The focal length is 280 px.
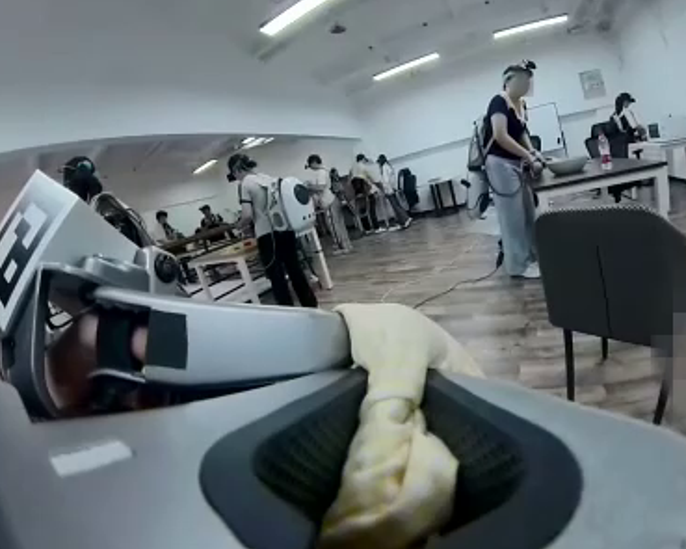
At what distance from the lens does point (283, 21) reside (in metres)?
2.049

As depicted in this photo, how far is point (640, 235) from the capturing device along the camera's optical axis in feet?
1.168

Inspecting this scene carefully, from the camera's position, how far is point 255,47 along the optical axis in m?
3.287

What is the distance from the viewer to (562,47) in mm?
3005

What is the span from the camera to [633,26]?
1769mm

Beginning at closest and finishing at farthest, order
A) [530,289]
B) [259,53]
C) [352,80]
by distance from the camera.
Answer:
[530,289] → [259,53] → [352,80]

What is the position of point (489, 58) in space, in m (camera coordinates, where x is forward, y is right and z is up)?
(3.684, 2.525, 3.880)

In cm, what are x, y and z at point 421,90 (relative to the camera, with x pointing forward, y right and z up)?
(449.7, 138.7, 350.7)

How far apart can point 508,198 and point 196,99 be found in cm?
362.9

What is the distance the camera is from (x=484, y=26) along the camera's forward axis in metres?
3.042

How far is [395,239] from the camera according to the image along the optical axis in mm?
4448

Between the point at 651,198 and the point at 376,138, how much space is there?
15.960ft

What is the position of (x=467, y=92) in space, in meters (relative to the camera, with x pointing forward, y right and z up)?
(4.107, 2.185, 3.323)

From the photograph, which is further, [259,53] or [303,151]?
[303,151]

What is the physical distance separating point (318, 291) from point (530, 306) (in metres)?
2.134

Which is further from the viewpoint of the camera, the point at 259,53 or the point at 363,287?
the point at 259,53

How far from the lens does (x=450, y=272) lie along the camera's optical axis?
7.959ft

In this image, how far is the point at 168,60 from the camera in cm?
254.9

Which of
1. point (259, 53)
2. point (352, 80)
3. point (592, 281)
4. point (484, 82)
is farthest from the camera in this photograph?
point (352, 80)

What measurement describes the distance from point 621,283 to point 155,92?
158.01 inches

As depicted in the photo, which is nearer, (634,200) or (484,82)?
(634,200)

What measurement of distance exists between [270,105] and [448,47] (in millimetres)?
3324

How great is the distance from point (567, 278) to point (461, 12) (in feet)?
15.762
